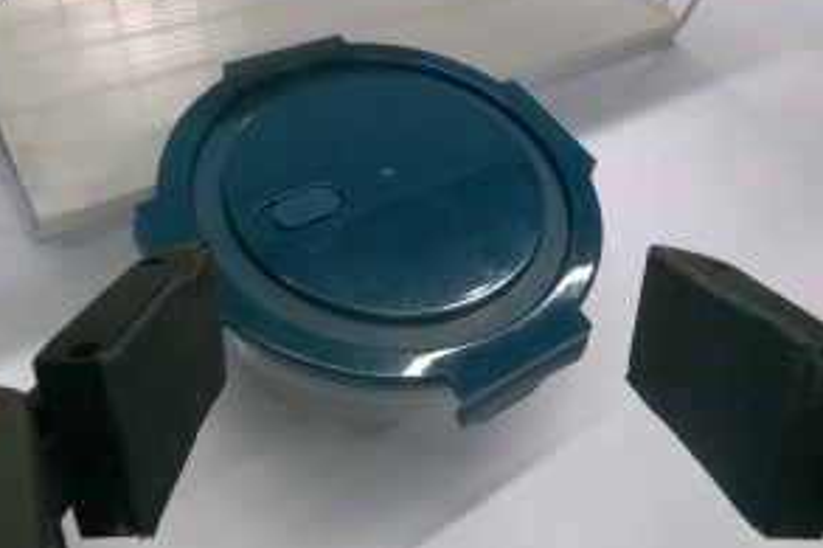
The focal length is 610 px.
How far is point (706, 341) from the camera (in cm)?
9.1
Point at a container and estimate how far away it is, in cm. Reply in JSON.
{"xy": [80, 46], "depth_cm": 29.8}
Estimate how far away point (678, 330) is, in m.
0.097
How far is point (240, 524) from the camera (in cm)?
20.1
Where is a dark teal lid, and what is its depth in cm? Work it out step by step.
Location: (377, 178)
Opposite edges: (167, 148), (587, 283)
Apparent span = sqrt((587 - 167)^2 + (283 - 148)^2) = 441 px
True span ≈ 14.2 cm
Depth = focal length * true span / apparent span = 610 * 14.2 / 441 = 19.6 cm
